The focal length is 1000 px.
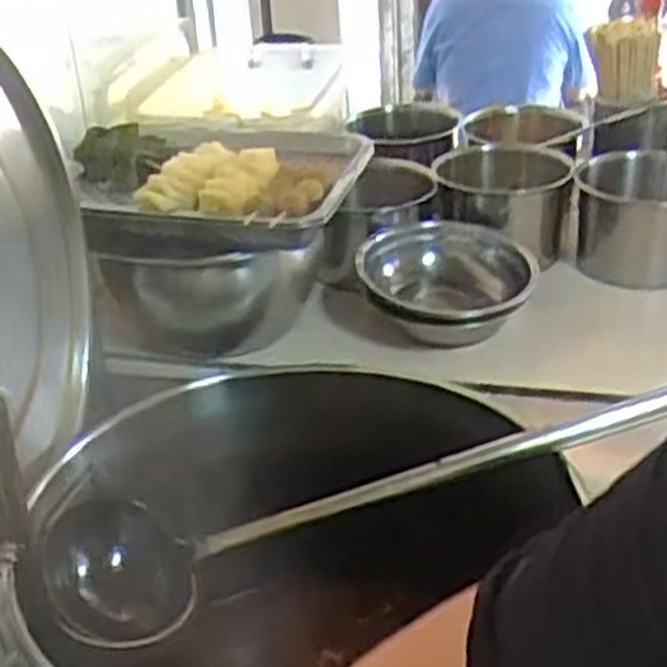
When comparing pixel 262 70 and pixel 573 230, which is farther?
pixel 262 70

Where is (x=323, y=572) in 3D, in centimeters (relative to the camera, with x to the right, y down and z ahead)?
(-1.1, 26.4, 109.9)

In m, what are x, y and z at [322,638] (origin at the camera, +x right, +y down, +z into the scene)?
(-0.012, 0.329, 1.070)

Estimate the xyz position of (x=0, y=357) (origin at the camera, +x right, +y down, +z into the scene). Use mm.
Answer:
(-348, 25, 1040)

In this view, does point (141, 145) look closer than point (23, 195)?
No

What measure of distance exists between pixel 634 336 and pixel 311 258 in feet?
1.380

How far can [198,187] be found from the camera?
105.2 centimetres

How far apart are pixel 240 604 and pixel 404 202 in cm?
55.0

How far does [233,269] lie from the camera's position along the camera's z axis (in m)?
1.068

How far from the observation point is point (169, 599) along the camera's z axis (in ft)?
2.689

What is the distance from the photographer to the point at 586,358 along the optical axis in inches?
49.16

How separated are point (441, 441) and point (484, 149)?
627 mm

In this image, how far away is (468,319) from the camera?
1138mm

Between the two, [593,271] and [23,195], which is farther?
[593,271]

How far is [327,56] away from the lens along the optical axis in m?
1.720

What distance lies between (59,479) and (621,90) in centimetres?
101.7

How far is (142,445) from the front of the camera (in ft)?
3.071

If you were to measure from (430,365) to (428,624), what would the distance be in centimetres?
78.4

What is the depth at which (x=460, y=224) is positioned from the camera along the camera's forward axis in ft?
4.202

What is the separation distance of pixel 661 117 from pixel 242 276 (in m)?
0.756

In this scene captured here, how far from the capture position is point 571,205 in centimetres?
137.9

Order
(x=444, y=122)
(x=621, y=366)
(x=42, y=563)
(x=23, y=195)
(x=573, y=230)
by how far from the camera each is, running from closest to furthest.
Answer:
(x=42, y=563) → (x=23, y=195) → (x=621, y=366) → (x=573, y=230) → (x=444, y=122)

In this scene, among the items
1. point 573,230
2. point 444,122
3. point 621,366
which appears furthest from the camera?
point 444,122
